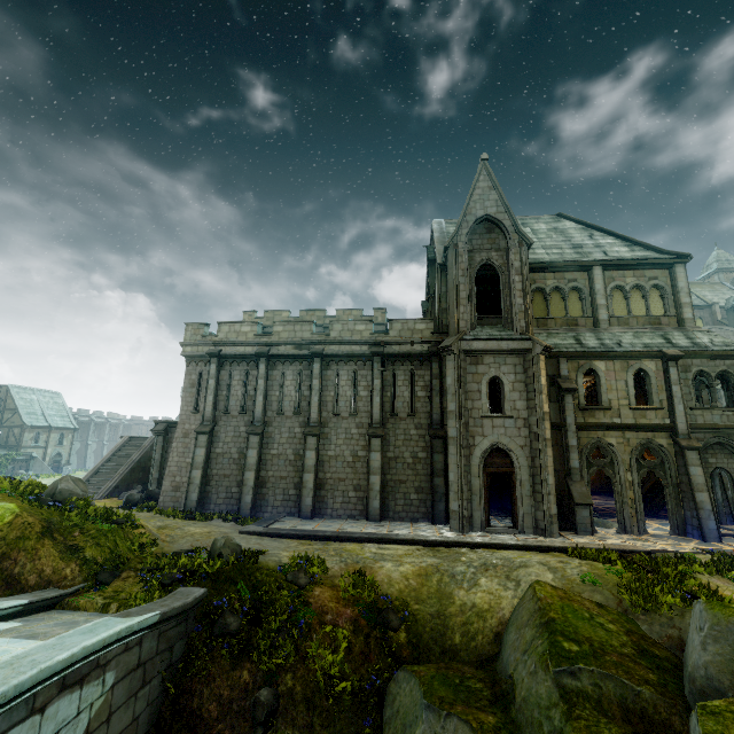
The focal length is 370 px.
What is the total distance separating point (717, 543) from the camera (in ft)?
49.8

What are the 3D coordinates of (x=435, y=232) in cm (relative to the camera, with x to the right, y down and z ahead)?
(466, -920, 2506)

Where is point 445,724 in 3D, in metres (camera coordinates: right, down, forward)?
(1.45, 6.59, 6.77)

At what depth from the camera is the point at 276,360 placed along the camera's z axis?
2144 cm

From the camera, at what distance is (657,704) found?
5953mm

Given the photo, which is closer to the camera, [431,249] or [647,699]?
[647,699]

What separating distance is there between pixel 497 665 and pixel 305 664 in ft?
14.9

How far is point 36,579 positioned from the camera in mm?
9258

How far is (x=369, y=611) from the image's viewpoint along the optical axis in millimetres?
10156

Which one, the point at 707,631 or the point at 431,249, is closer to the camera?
the point at 707,631

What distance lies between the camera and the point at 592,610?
832 centimetres

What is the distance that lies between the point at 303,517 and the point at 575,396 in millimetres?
14792

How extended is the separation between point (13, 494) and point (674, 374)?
2634 cm

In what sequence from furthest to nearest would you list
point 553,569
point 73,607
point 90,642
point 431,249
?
point 431,249, point 553,569, point 73,607, point 90,642

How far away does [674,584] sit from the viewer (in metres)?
9.49

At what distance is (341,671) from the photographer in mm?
9133

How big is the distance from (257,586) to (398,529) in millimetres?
7611

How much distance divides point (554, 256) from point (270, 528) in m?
21.1

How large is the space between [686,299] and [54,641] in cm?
2714

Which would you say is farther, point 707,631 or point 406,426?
point 406,426

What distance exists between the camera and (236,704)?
8281 mm

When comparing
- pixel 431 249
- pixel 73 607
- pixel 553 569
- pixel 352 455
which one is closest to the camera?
pixel 73 607

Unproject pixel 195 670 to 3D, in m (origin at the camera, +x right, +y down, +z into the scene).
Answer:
(-4.00, 7.08, 8.57)
